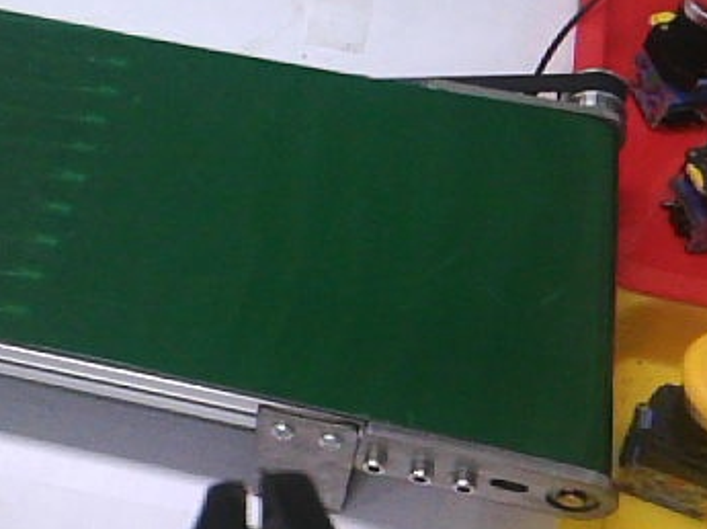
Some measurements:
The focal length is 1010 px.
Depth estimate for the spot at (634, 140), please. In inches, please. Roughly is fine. 19 inches
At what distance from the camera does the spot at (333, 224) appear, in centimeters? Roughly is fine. 36 centimeters
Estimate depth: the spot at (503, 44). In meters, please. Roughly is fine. 0.52 meters
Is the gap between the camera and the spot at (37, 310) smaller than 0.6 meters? yep
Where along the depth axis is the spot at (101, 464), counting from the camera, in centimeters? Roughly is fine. 37 centimeters
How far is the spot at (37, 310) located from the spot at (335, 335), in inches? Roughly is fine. 4 inches
